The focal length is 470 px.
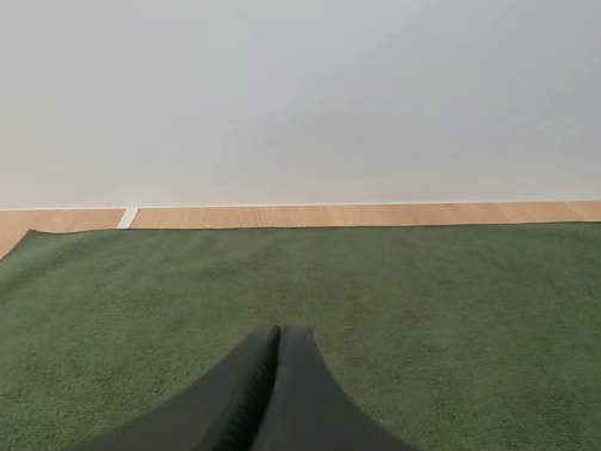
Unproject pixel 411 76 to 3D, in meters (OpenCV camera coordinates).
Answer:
(0.105, -0.140, 0.433)

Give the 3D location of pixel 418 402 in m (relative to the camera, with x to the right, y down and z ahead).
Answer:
(0.070, 0.104, 0.270)

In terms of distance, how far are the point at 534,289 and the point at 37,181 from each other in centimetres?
47.2

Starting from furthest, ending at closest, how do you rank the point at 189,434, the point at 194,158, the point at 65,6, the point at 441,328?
the point at 194,158, the point at 65,6, the point at 441,328, the point at 189,434

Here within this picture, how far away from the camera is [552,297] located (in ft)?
1.151

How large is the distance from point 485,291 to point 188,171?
0.303m

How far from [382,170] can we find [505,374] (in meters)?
0.252

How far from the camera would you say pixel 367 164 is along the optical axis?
47.7 cm

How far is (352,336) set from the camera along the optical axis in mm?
319

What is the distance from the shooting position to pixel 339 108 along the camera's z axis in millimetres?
448

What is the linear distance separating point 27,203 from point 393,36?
39.8 centimetres

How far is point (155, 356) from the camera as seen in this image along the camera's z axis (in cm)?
30.5

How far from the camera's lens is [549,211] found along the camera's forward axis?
1.581 feet

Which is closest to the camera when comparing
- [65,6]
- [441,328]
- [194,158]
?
[441,328]

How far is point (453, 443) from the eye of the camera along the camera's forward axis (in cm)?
24.5

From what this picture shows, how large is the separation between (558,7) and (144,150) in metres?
0.407

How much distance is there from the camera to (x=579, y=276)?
0.374 metres

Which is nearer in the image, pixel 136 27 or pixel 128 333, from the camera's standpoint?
pixel 128 333

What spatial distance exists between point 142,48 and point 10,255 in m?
0.211

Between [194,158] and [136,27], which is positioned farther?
[194,158]

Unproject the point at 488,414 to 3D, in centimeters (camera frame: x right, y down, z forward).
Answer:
(10.9, 10.9, 26.1)

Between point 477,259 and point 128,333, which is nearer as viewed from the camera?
point 128,333

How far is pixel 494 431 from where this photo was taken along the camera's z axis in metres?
0.251
